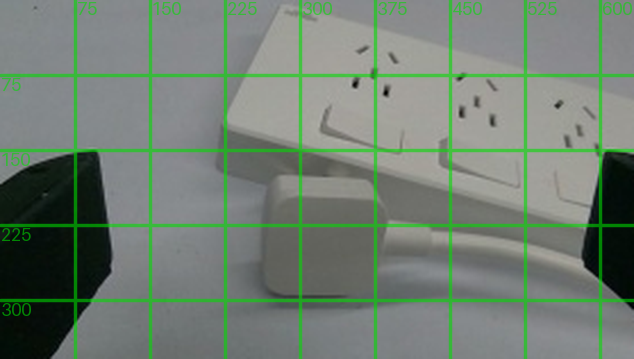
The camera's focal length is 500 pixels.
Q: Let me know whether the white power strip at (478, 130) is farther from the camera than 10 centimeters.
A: Yes.
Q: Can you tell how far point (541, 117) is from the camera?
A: 21 centimeters.
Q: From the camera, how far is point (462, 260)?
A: 18 centimeters.
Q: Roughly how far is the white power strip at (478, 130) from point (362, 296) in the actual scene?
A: 8 centimeters.
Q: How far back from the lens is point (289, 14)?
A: 22 centimeters.
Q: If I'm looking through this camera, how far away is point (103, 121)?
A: 19 centimeters.
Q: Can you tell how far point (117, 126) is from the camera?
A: 19 centimeters.
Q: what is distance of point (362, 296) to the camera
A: 17 centimeters.
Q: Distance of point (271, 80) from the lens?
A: 19 centimeters.
